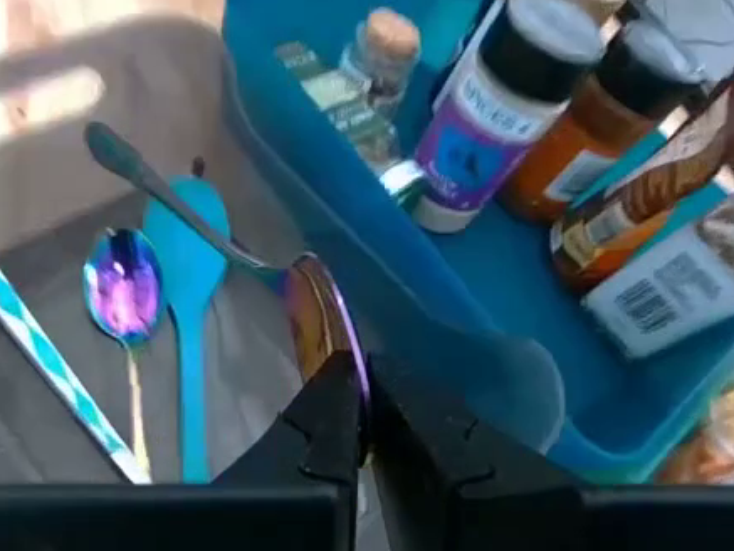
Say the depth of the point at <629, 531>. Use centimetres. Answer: 3.7 cm
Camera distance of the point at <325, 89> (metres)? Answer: 0.256 m
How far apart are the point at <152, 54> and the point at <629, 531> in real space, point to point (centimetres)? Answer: 19.6 cm
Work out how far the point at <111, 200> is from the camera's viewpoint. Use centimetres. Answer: 21.1 cm
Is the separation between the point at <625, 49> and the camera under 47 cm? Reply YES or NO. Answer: YES
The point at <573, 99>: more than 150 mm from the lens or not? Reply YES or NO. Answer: YES
